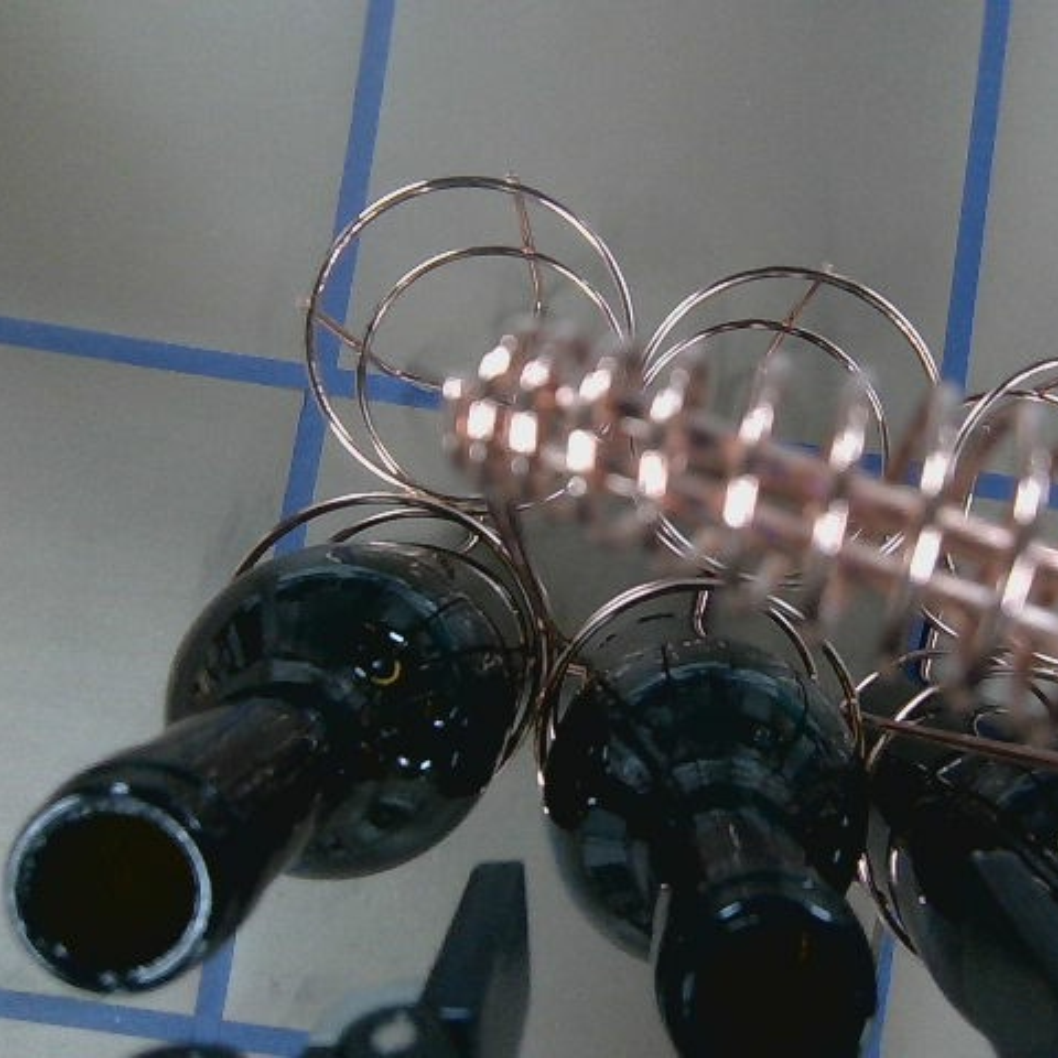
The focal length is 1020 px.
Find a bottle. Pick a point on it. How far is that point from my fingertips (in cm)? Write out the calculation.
Where the fingertips would meet: pixel (743, 905), depth ≈ 16.0 cm
Bottle: pixel (344, 684), depth ≈ 18.9 cm
Ahead = object depth - fingertip depth = 18.9 - 16.0 = 2.9 cm
Right of the fingertips ≈ -7.2 cm
Down from the fingertips ≈ -3.0 cm
Distance = √(ahead² + right² + down²) = √(2.9² + (-7.2)² + (-3.0)²) = 8.3 cm
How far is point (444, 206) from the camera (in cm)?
38.2
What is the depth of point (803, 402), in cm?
38.5
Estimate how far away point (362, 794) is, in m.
0.194
